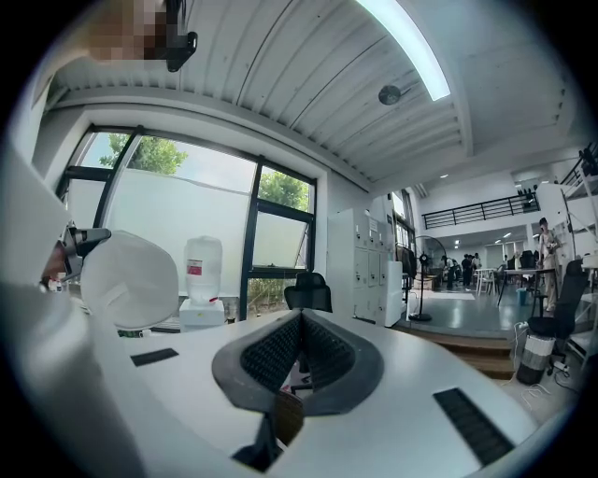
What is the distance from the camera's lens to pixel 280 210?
182.1 cm

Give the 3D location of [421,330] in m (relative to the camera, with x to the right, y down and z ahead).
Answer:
(1.824, 1.380, 1.541)

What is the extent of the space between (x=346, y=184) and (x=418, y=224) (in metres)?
5.662

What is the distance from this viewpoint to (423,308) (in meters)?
2.294

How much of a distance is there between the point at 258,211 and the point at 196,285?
43.90 inches

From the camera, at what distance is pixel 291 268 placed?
72.16 inches

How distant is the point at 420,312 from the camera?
1886 mm

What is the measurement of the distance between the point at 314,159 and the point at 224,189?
1.307 meters

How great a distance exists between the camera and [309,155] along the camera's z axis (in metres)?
1.827

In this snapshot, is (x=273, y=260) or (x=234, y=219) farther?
(x=273, y=260)

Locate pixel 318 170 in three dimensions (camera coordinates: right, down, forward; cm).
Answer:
(23.5, -106.1, 200.4)

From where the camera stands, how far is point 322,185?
206.2 centimetres

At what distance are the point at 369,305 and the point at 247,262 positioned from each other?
1534mm

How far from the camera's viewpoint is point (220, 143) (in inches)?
55.80

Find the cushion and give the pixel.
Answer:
(131, 280)

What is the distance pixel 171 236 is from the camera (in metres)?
1.129

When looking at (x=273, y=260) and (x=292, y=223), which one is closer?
(x=273, y=260)
